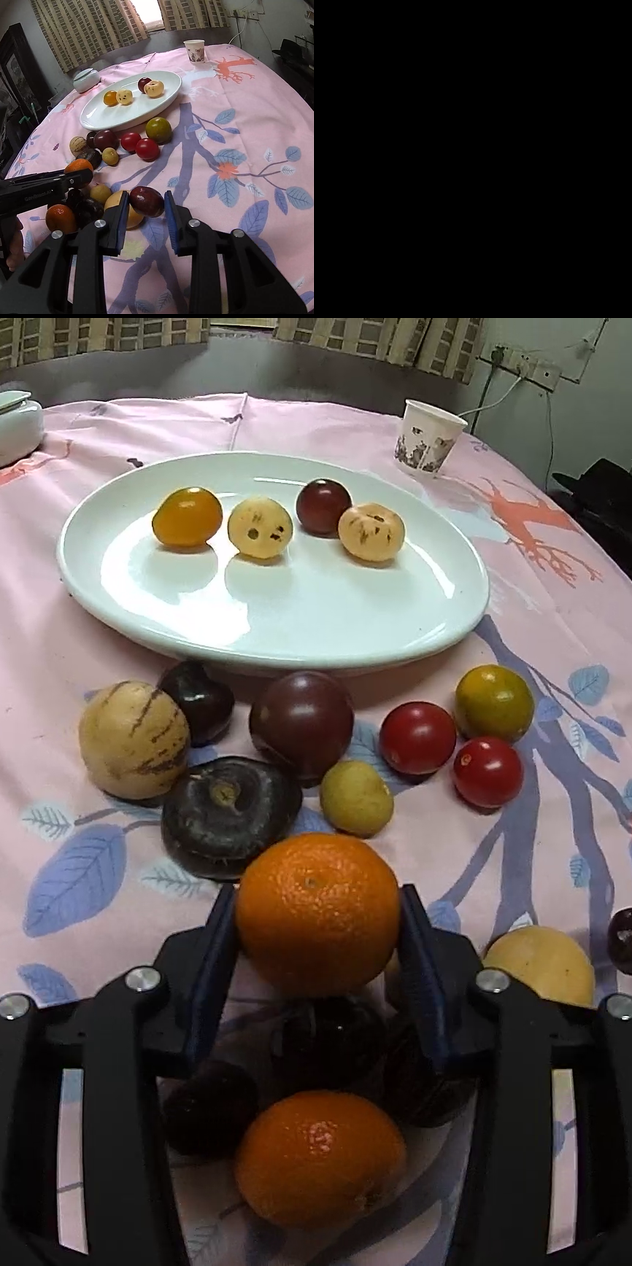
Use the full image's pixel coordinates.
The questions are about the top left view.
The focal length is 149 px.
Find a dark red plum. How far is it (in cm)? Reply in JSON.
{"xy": [147, 201], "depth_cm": 11.4}
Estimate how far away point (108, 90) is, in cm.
40.4
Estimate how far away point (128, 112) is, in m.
0.315
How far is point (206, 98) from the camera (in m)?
0.267
